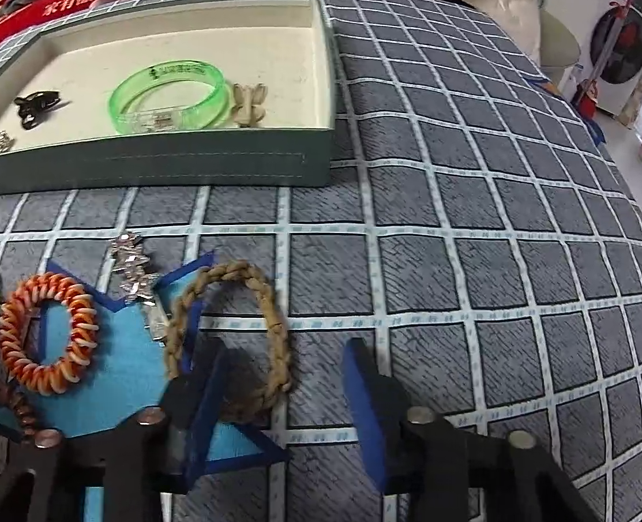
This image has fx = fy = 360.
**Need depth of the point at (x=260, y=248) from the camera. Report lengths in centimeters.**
15.0cm.

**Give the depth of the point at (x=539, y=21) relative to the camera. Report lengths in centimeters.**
56.9cm.

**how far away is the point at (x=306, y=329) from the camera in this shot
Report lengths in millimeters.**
134mm.

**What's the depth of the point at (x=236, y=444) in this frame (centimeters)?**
10.9cm.

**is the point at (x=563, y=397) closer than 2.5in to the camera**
No.

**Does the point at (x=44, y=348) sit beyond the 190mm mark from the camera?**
No.

